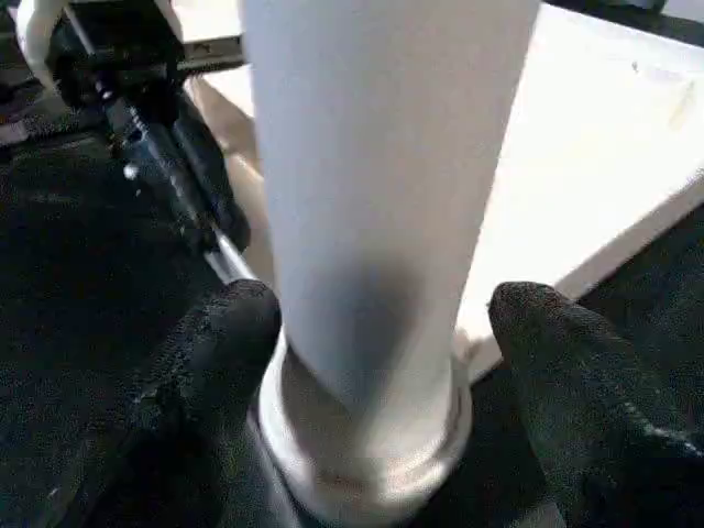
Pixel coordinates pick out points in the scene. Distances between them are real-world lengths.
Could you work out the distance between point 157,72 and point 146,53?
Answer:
0.8 cm.
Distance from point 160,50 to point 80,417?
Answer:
15.4 cm.
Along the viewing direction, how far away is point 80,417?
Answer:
16.3 cm.
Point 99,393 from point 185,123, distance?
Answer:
11.9 cm.
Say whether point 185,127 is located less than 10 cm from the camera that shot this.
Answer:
Nope.
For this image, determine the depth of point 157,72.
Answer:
18.8 cm.
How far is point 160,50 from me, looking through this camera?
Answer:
18.6 cm.
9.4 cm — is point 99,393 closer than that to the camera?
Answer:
Nope.
